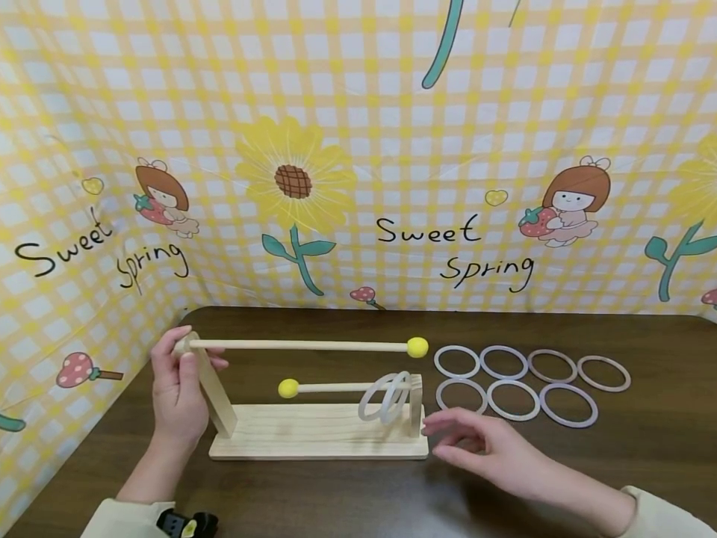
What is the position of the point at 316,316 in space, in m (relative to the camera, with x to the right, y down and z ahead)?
(-0.084, 0.105, 0.738)

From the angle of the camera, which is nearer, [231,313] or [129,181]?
[129,181]

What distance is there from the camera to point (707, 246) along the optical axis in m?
0.56

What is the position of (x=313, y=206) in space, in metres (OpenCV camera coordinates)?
(-0.067, -0.106, 0.559)

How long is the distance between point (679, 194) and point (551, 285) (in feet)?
0.76

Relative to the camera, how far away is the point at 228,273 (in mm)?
685

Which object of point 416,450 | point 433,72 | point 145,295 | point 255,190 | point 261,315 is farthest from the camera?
point 261,315

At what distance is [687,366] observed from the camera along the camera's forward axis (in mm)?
545

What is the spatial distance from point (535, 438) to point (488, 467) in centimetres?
17.9

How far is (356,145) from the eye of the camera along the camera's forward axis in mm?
477

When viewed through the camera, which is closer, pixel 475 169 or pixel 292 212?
pixel 475 169

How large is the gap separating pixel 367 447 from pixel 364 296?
0.978 ft

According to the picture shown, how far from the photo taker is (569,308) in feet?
2.19

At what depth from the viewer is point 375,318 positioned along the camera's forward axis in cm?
72.0

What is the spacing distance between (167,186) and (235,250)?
14.6 cm

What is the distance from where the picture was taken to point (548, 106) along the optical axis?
0.43m

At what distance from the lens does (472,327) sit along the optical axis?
66.6 cm

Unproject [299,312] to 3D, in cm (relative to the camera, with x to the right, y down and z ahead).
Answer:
(-12.0, 9.8, 74.8)

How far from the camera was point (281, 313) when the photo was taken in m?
0.75

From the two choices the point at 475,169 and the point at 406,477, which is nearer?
the point at 406,477

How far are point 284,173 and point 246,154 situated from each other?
0.201ft

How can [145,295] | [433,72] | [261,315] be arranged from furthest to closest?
[261,315] > [145,295] > [433,72]

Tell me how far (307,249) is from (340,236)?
77 mm
